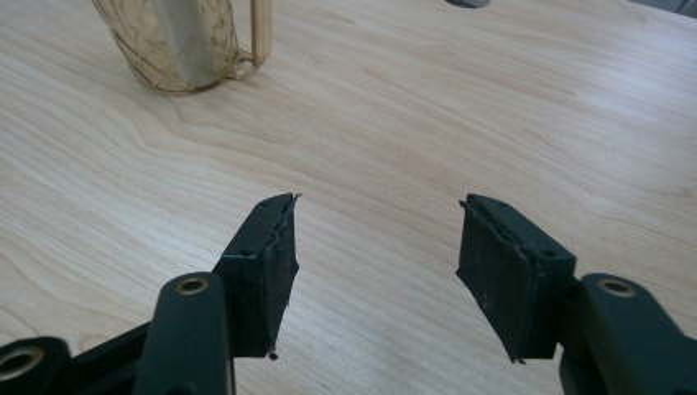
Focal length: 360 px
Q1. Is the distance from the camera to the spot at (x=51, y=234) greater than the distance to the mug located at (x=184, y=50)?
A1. No

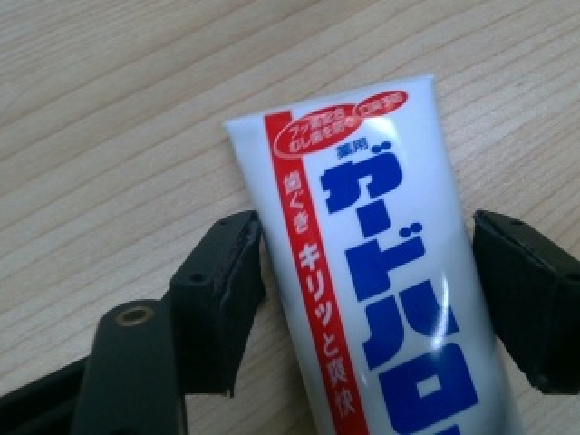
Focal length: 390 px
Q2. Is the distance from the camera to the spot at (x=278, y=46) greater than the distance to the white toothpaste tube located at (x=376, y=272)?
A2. Yes

